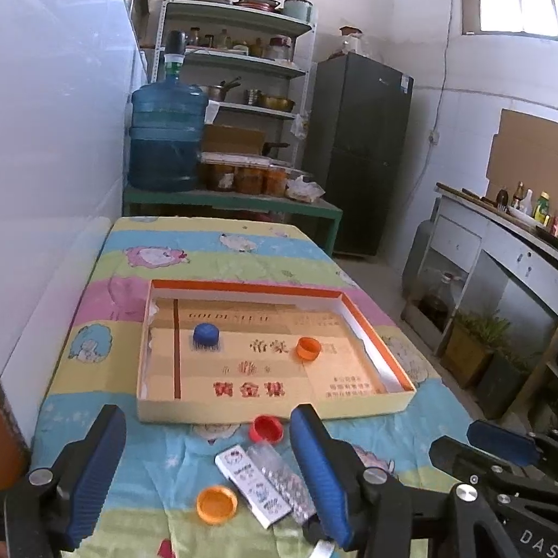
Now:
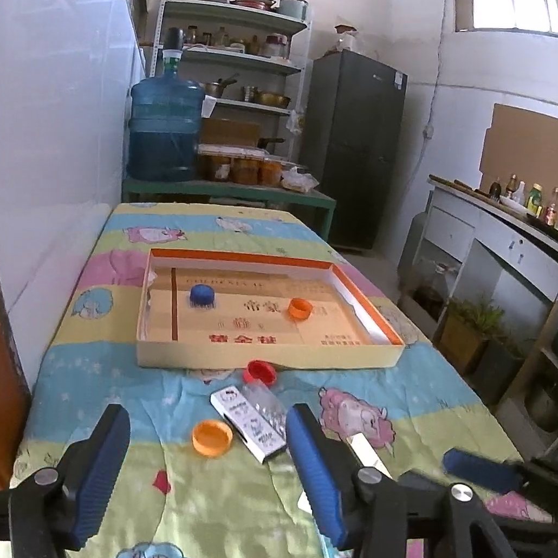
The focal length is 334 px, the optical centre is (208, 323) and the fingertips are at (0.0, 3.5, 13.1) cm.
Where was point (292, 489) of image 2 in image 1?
[296, 555]
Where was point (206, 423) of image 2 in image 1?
[211, 490]
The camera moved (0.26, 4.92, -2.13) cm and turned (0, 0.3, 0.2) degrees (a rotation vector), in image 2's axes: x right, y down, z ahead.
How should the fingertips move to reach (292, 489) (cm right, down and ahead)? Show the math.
Same point in image 1: (296, 555)
Lens distortion: too large to triangulate
Depth by eye ≈ 22.0 cm
Right of the camera ≈ 6.3 cm
Down from the camera ≈ 12.3 cm
From the fingertips = (right, down, depth) − fingertips = (6.3, 12.3, 22.0) − (0.0, 3.5, 13.1) = (6.3, 8.8, 8.9) cm
Would the fingertips close on that exact spot? no
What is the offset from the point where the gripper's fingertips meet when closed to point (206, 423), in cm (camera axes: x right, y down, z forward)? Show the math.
Same point in image 1: (211, 490)
Lens distortion: too large to triangulate
Depth by eye ≈ 25.6 cm
Right of the camera ≈ -0.1 cm
Down from the camera ≈ 7.9 cm
From the fingertips = (right, down, depth) − fingertips = (-0.1, 7.9, 25.6) − (0.0, 3.5, 13.1) = (-0.1, 4.4, 12.5) cm
Would the fingertips close on that exact spot? no
